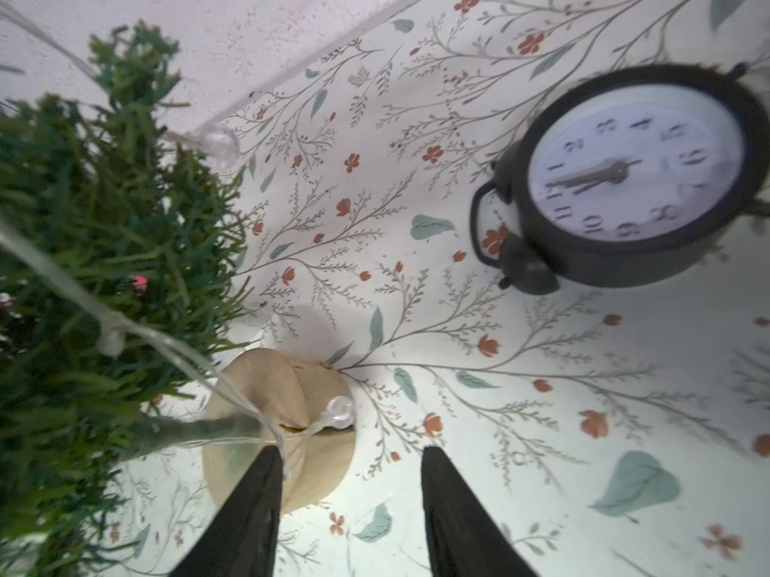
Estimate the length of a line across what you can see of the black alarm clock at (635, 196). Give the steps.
True span ≈ 9.3 cm
Edges: (597, 76), (662, 279)
Apparent span = sqrt((662 - 597)^2 + (279 - 76)^2) = 213 px
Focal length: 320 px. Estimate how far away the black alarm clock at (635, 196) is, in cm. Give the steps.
Distance = focal length * true span / apparent span = 320 * 9.3 / 213 = 14.0 cm
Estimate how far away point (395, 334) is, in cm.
21.8
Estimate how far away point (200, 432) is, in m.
0.17
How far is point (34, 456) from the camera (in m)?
0.07
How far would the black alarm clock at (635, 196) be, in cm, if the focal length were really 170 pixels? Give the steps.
Distance = focal length * true span / apparent span = 170 * 9.3 / 213 = 7.4 cm
